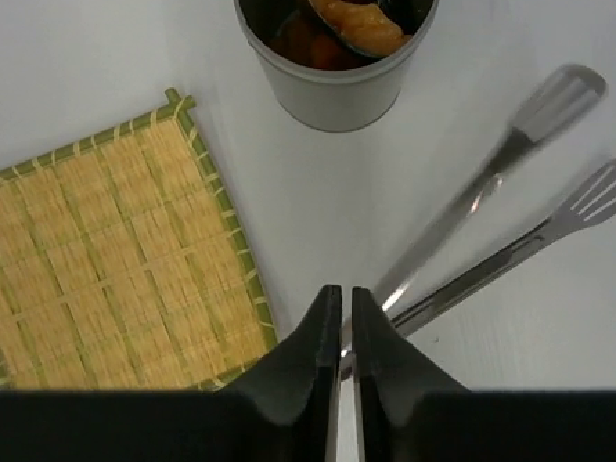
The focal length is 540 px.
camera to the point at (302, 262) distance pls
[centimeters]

41.8

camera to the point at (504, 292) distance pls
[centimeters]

40.9

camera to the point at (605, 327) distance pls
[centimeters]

40.5

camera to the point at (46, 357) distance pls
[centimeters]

42.3

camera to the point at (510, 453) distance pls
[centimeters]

3.1

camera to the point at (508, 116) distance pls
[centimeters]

40.9

